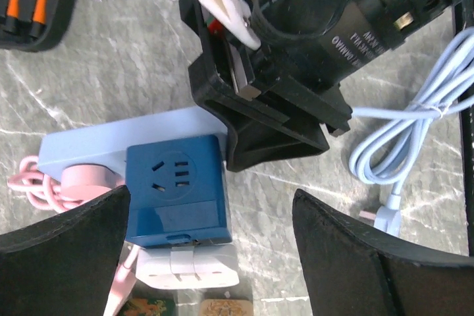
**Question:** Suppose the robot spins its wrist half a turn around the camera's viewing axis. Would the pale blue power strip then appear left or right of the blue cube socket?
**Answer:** right

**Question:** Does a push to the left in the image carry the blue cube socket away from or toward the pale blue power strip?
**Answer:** toward

